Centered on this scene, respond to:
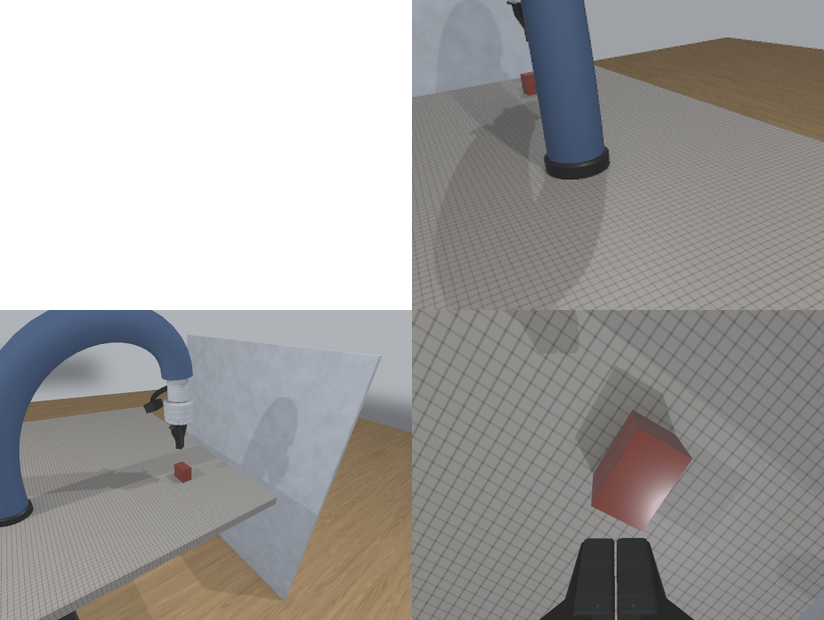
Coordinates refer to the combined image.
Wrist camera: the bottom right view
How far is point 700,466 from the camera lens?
0.237 m

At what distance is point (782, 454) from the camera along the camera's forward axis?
9.32 inches

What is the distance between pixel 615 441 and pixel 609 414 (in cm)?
1.7

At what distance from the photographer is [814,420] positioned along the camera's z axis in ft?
0.753

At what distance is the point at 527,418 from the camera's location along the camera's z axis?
8.73 inches

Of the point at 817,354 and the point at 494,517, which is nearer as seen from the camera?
the point at 817,354

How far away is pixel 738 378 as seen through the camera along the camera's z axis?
0.716ft

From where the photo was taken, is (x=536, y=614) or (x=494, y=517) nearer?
(x=494, y=517)

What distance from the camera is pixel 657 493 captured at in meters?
0.193

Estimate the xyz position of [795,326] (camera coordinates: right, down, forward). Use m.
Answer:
(0.104, -0.081, 0.209)

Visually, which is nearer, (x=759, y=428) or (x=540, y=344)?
(x=540, y=344)

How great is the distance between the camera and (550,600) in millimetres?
271

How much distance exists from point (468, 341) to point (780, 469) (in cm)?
21.0

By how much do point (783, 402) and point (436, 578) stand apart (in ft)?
0.875

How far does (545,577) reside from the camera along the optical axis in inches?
10.37

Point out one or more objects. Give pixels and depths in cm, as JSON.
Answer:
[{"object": "block", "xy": [638, 472], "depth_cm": 18.8}]

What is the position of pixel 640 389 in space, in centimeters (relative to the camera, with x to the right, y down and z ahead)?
(1.3, -4.6, 21.8)

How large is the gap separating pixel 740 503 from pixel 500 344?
0.604 ft
